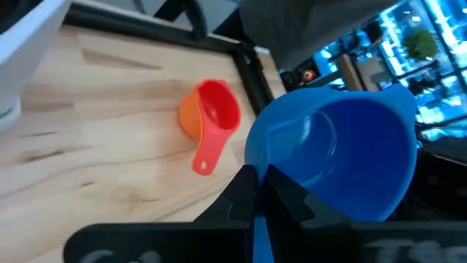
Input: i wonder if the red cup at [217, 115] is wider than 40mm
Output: yes
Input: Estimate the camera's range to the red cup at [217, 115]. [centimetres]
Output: Depth: 37.9cm.
